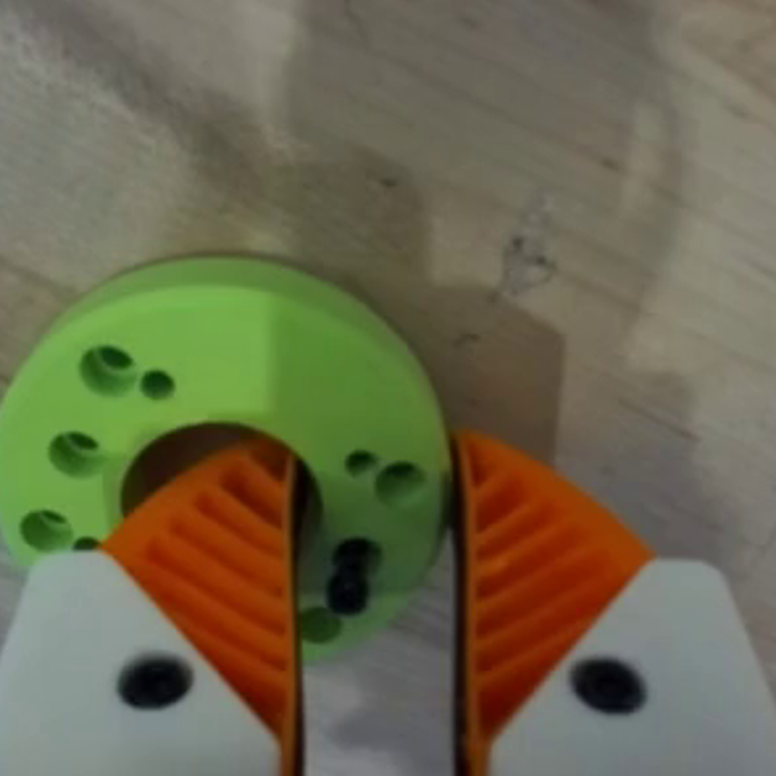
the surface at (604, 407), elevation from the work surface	0.0 centimetres
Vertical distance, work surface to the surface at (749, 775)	10.8 centimetres
